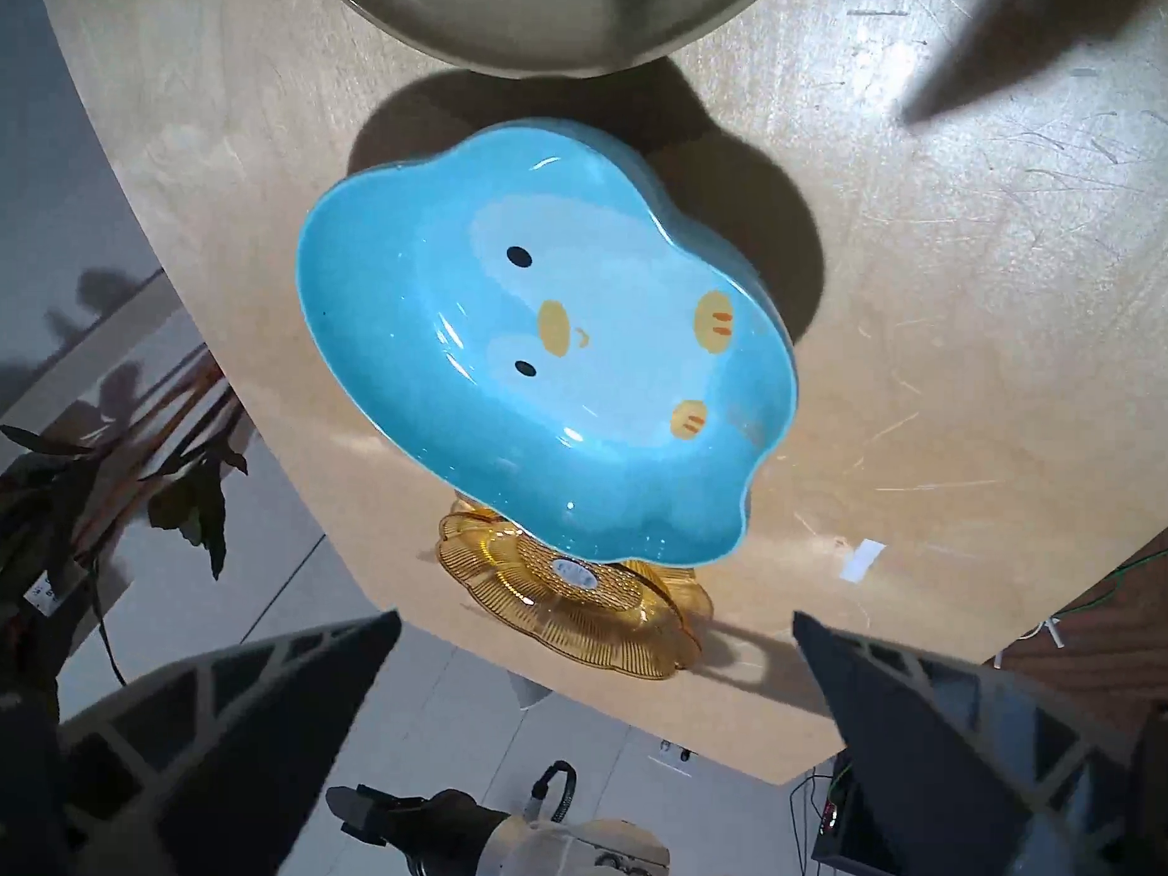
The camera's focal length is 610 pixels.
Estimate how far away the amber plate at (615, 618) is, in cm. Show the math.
Real span ≈ 21.5 cm
Edges: (437, 555), (695, 634)
Apparent span = √((695 - 437)² + (634 - 555)²) = 270 px
Depth = focal length × real span / apparent span = 610 × 21.5 / 270 = 48.6 cm
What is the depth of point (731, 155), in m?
0.20
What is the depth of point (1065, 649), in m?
1.45
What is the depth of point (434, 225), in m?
0.27
